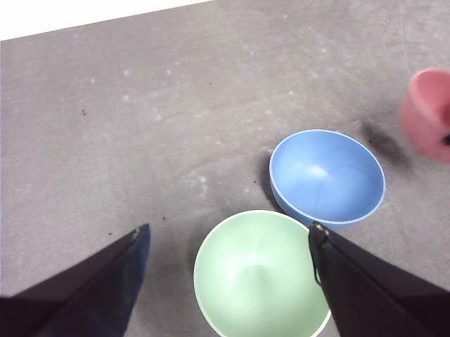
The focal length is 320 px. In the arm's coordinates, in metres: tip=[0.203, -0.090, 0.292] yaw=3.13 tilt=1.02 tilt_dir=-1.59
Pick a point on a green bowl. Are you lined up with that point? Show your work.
Green bowl: at (256, 277)
Where the gripper would land if lowered vertically: below the picture
Offset right in the picture: about 0.035 m
Offset up in the picture: about 0.077 m
Picture right, in the arm's axes = (cos(yaw), sin(yaw)) = (cos(3.13), sin(3.13)) = (-1.000, 0.012)
Picture up, in the arm's axes = (-sin(yaw), cos(yaw)) = (-0.012, -1.000)
Move = offset right * picture right + offset up * picture up = 0.035 * (-1.000, 0.012) + 0.077 * (-0.012, -1.000) = (-0.036, -0.077) m
Target = tip + move = (0.203, -0.090) + (-0.036, -0.077) = (0.167, -0.167) m
Distance to move = sqrt((-0.036)^2 + (-0.077)^2) = 0.085 m
Lined up (within 0.02 m)? 0.085 >= 0.02, so no
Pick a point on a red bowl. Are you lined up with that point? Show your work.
Red bowl: at (425, 116)
Where the gripper would land if lowered vertically: below the picture
Offset right in the picture: about 0.245 m
Offset up in the picture: about 0.238 m
Picture right, in the arm's axes = (cos(yaw), sin(yaw)) = (cos(3.13), sin(3.13)) = (-1.000, 0.012)
Picture up, in the arm's axes = (-sin(yaw), cos(yaw)) = (-0.012, -1.000)
Move = offset right * picture right + offset up * picture up = 0.245 * (-1.000, 0.012) + 0.238 * (-0.012, -1.000) = (-0.248, -0.235) m
Target = tip + move = (0.203, -0.090) + (-0.248, -0.235) = (-0.045, -0.325) m
Distance to move = sqrt((-0.248)^2 + (-0.235)^2) = 0.342 m
Lined up (within 0.02 m)? 0.342 >= 0.02, so no
